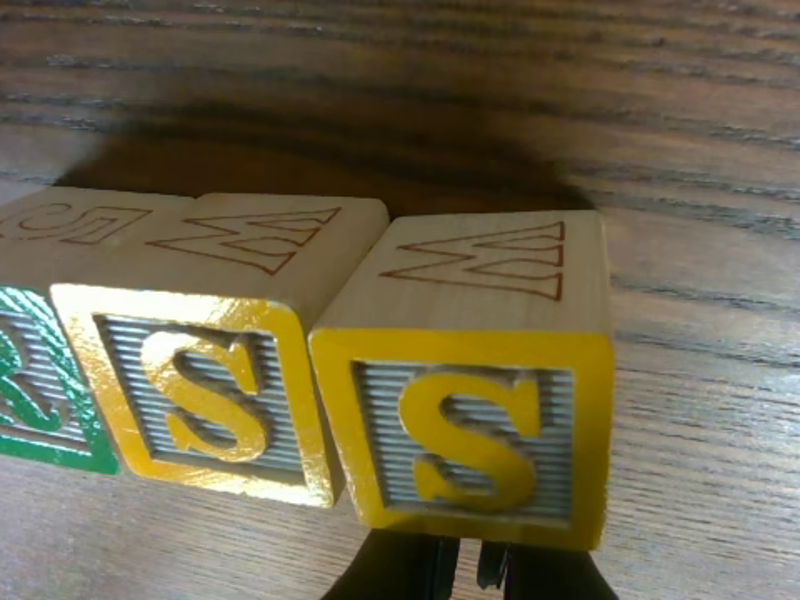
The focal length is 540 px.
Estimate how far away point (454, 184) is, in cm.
7.5
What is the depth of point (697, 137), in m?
0.07
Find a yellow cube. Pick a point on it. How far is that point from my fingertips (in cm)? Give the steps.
Where the fingertips would meet: at (440, 497), depth ≈ 9.5 cm
Yellow cube: at (464, 335), depth ≈ 5.1 cm
Ahead = object depth - fingertip depth = 5.1 - 9.5 = -4.4 cm
Right of the fingertips ≈ 0.2 cm
Down from the fingertips ≈ -3.1 cm
Total distance = sqrt(ahead^2 + right^2 + down^2) = sqrt((-4.4)^2 + 0.2^2 + (-3.1)^2) = 5.4 cm
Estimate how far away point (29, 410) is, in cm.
7.1
